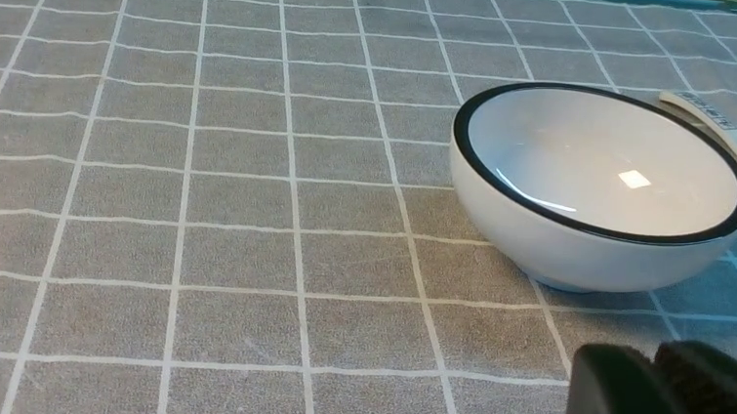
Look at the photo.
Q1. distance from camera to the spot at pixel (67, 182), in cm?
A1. Around 36.8 centimeters.

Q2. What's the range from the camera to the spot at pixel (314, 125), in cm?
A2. I'd estimate 43.8 centimeters.

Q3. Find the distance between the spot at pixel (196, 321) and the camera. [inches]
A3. About 12.4 inches.

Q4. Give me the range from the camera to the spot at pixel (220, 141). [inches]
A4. About 16.3 inches.

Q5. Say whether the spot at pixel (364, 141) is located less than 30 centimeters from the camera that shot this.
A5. no

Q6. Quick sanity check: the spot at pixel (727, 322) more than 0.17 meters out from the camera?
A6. yes

